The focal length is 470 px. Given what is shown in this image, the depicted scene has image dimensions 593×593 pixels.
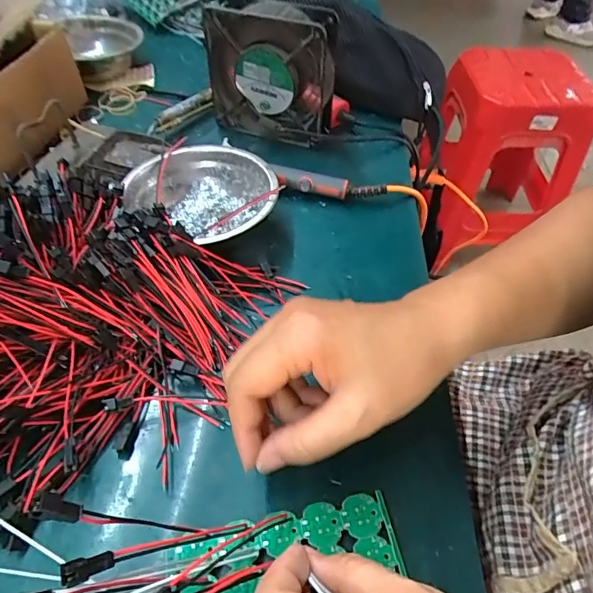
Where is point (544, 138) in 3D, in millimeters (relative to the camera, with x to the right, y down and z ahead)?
(572, -363, 1074)

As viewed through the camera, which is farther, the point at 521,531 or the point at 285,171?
the point at 285,171

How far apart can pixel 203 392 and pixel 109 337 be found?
71 millimetres

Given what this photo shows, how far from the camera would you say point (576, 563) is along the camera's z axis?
0.244 m

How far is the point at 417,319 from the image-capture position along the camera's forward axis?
0.244 m

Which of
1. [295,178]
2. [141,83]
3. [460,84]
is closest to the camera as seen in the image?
[295,178]

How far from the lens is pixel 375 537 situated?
9.80 inches

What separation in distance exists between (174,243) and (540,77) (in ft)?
3.783

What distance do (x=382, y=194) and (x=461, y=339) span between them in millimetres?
224

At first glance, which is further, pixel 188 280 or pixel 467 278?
pixel 188 280

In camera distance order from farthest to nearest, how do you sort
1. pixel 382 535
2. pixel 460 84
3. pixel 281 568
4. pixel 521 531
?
pixel 460 84 > pixel 521 531 > pixel 382 535 > pixel 281 568

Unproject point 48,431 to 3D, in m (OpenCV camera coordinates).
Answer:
(-0.145, 0.079, 0.273)

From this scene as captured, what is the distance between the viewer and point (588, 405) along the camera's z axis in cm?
26.9

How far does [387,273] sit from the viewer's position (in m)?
0.381

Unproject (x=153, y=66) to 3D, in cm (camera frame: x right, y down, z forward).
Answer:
(-17.9, -28.8, 58.5)

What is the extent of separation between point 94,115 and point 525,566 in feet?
1.843

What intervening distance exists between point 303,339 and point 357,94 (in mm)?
375

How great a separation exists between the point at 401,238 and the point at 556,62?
1062 millimetres

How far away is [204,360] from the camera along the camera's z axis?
1.031 ft

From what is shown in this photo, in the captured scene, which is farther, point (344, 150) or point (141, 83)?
point (141, 83)

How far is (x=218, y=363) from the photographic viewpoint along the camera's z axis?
0.317 meters

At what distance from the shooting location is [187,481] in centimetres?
27.1

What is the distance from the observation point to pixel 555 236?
310 millimetres
